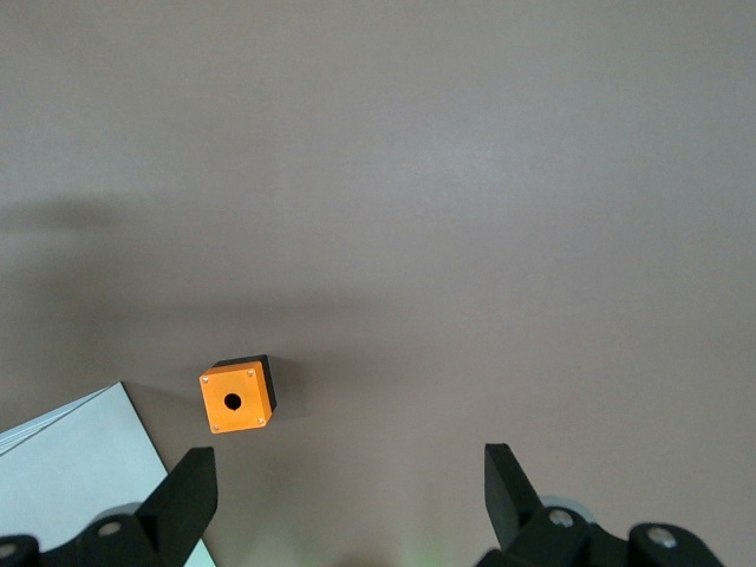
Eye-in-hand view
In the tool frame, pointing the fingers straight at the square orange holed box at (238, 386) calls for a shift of 16.4 cm to the left and 11.4 cm down.
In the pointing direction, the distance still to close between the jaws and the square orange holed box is 39.8 cm.
